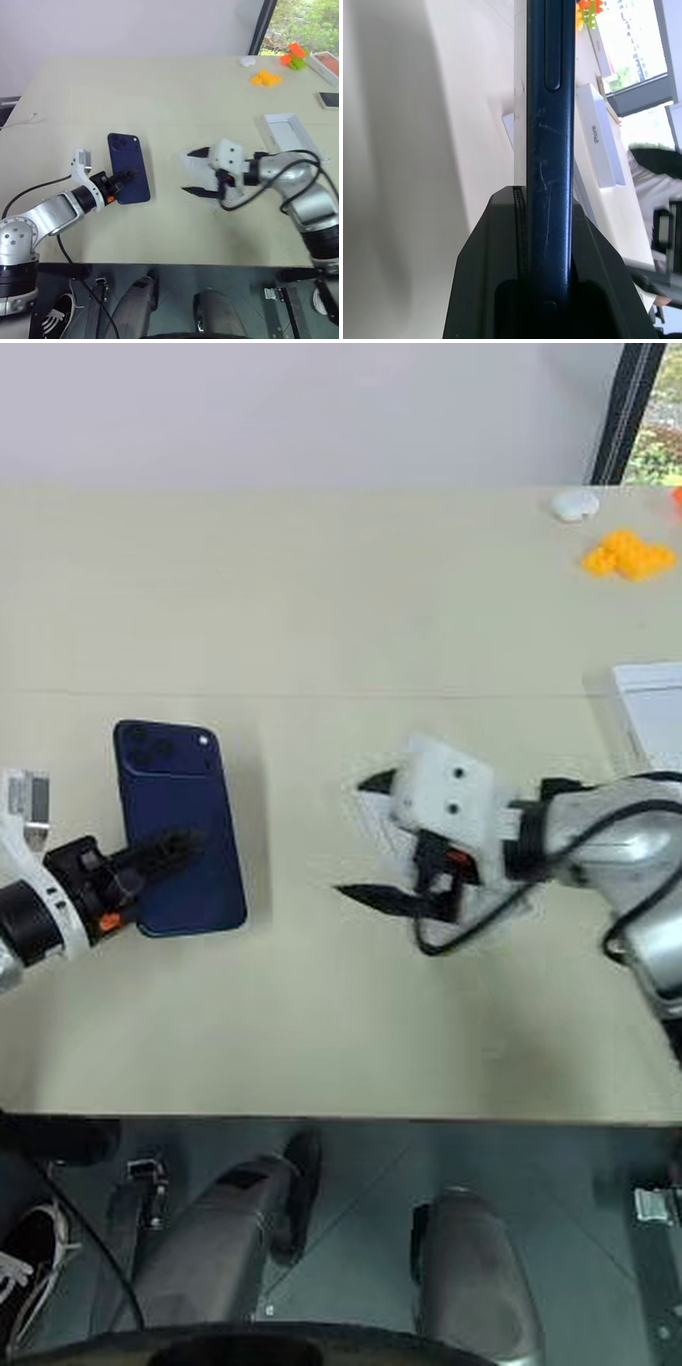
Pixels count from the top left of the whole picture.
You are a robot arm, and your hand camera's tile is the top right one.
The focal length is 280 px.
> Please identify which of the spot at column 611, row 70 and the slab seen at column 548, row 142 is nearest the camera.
slab seen at column 548, row 142
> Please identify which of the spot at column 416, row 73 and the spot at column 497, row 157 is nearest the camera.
spot at column 416, row 73
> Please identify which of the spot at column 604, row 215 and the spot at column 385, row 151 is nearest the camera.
spot at column 385, row 151
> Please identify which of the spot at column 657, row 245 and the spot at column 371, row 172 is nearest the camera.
spot at column 371, row 172
